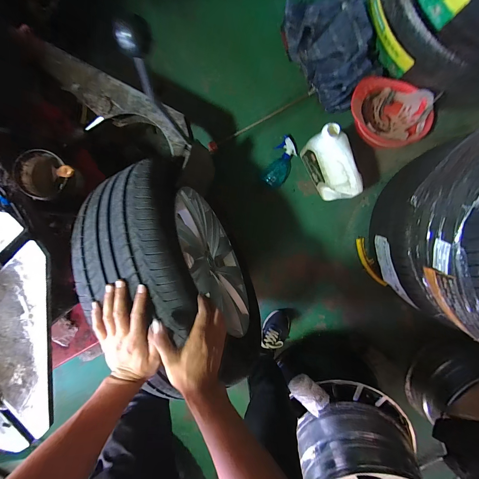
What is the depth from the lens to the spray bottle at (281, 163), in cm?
94.5
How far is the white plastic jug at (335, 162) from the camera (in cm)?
82.1
